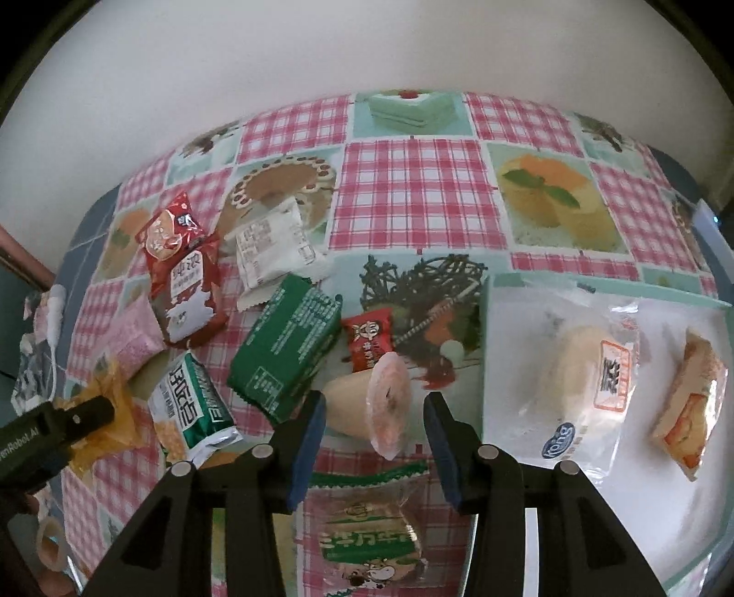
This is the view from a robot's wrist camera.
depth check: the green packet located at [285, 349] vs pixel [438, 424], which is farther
green packet located at [285, 349]
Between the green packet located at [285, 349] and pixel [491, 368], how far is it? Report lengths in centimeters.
10.0
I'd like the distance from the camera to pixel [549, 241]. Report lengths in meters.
0.167
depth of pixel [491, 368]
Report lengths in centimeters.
11.6
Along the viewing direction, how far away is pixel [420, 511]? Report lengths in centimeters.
12.3
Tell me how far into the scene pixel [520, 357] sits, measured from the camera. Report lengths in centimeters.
11.7
